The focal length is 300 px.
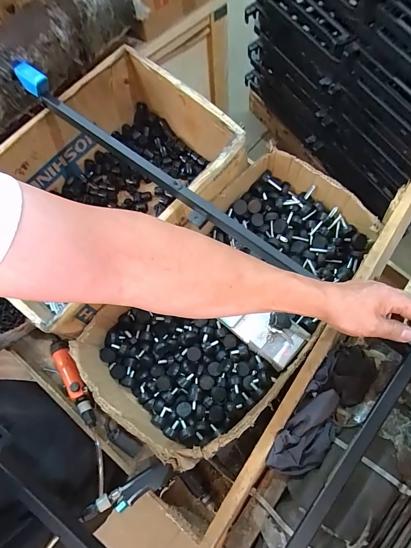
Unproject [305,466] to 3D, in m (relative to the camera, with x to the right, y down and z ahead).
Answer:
(0.149, 0.290, 0.401)

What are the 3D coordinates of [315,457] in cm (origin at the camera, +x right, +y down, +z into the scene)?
(16.5, 27.7, 40.1)

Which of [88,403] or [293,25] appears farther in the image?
[293,25]

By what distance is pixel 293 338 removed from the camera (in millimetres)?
530

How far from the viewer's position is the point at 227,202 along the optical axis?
2.158ft

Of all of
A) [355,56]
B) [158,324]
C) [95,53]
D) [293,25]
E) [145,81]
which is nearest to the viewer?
[158,324]

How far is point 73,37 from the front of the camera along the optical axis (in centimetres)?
81.7

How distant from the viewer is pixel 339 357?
46.5 centimetres

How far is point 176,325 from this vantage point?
0.629 metres

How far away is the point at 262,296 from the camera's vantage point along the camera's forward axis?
0.359 m

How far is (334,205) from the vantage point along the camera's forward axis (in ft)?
2.101

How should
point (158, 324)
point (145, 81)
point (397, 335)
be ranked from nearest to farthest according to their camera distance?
point (397, 335), point (158, 324), point (145, 81)

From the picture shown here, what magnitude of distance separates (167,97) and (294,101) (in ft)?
2.952

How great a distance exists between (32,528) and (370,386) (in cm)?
57.9

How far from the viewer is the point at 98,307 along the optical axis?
1.816ft

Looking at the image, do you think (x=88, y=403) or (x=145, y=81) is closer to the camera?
(x=88, y=403)

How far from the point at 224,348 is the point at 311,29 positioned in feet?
4.039

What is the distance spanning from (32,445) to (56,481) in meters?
0.079

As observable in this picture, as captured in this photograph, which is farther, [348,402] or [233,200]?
[233,200]

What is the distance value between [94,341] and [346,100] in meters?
1.130

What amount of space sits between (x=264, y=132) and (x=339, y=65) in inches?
23.61

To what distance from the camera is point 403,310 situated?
0.361 m

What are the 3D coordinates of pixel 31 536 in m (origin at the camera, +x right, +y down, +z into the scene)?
(-0.277, 0.426, 0.453)
